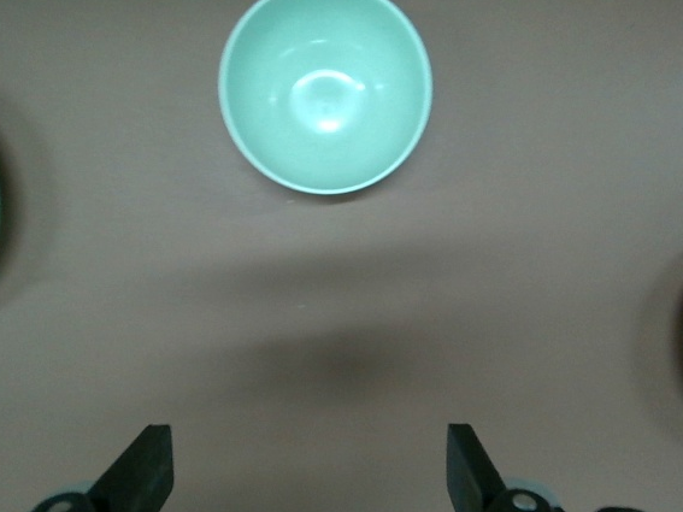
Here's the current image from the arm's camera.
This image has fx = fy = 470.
Q: Distance of the green bowl located at (327, 75) from the lens? Give it in inches. Digits only.
A: 13.3
Q: In the wrist camera image, what side-to-side and up-down translation aligns the tool tip with the green bowl located at (327, 75)? Give it in inches. Digits only. Use signs: + is left and down.
A: (0.0, -7.0)
